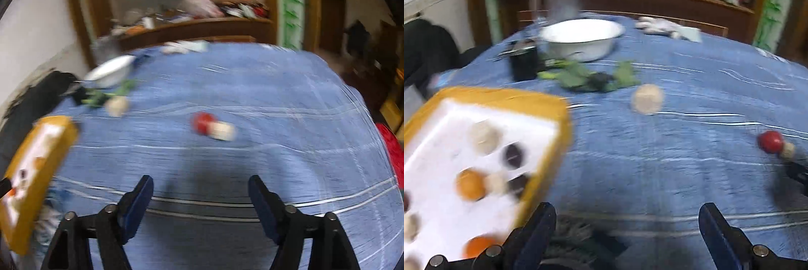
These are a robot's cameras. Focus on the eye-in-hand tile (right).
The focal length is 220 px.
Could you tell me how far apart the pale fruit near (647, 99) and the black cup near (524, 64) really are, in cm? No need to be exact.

roughly 19 cm

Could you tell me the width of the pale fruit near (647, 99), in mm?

36 mm, roughly.

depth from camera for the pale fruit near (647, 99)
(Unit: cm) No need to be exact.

About 26 cm from the camera.

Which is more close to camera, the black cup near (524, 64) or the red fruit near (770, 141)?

The red fruit is in front.

